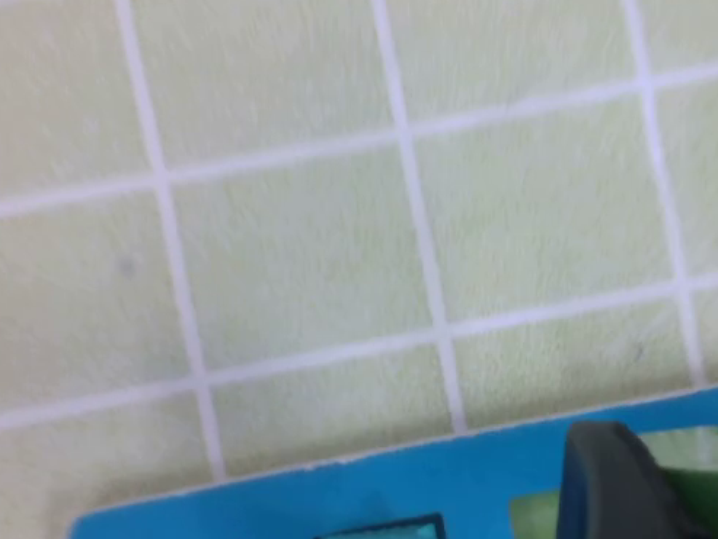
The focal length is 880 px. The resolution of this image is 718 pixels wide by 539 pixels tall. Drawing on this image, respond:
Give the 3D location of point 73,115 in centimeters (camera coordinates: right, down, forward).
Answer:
(-5.7, -3.1, 18.2)

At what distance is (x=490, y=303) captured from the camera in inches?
6.85

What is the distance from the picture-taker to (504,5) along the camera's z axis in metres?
0.18

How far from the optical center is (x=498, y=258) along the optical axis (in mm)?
174

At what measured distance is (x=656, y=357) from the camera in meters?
0.17

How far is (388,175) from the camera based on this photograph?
17.6 cm

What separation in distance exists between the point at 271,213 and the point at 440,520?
0.224 feet

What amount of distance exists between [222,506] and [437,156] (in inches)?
3.11

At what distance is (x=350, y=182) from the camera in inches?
6.95

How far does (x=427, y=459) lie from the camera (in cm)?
16.5

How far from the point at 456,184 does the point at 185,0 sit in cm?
6.6

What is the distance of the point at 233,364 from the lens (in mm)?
177

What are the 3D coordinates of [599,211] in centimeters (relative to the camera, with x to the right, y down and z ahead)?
(4.7, -1.1, 17.4)

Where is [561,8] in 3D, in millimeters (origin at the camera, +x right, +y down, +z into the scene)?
(41, -53, 180)

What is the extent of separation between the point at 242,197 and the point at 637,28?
0.09m

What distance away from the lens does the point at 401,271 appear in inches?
6.87

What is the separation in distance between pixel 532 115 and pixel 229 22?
0.06m

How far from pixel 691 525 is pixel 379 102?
0.374ft
